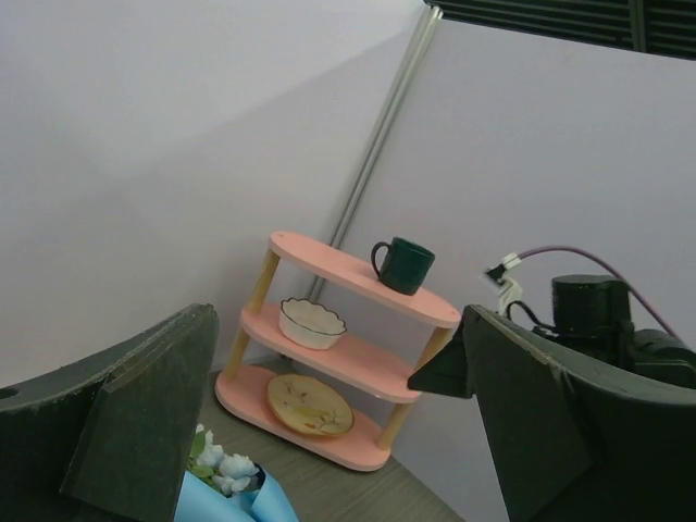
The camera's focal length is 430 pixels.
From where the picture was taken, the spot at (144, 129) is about 25.7 in away.
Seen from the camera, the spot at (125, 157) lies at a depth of 25.5 in.
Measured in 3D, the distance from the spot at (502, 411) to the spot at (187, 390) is 3.5 in.
